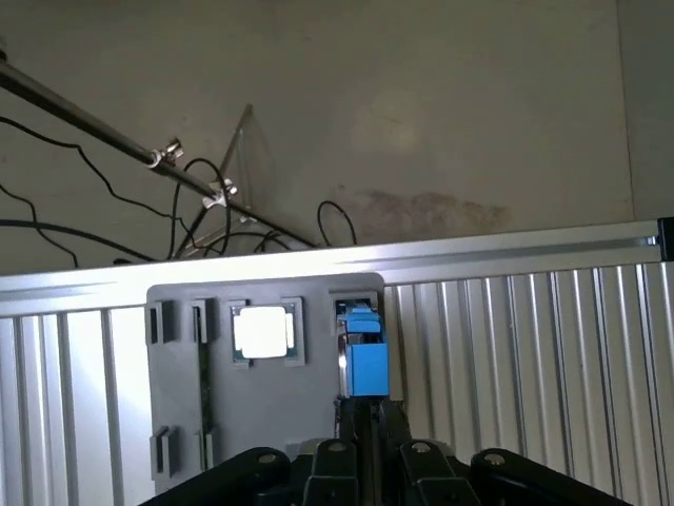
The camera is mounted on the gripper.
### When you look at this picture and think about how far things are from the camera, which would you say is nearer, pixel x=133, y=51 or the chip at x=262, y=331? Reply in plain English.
The chip at x=262, y=331, it seems.

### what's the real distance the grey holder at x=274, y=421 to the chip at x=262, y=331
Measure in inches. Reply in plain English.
Looks like 3.2 in.

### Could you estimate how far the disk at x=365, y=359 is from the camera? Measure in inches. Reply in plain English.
It's 8.2 in away.

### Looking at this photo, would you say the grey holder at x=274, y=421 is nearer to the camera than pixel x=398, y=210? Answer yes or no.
yes

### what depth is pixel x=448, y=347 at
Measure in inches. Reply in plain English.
Approximately 14.5 in.

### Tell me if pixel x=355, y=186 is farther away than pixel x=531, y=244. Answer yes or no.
yes

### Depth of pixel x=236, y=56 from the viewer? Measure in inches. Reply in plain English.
It's roughly 47.9 in from the lens.

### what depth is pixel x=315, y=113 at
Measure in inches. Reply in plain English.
It's about 47.6 in away.

